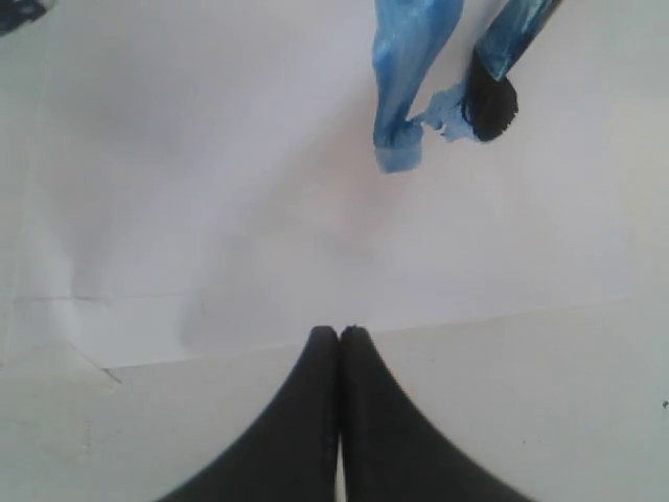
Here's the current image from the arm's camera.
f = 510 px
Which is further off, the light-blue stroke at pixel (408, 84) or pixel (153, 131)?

The light-blue stroke at pixel (408, 84)

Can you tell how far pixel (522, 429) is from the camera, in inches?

6.8 inches

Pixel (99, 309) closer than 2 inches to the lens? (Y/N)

N

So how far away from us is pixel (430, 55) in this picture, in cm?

18.1 centimetres

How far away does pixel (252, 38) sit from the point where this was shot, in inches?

6.2 inches

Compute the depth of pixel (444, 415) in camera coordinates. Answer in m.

0.162 metres

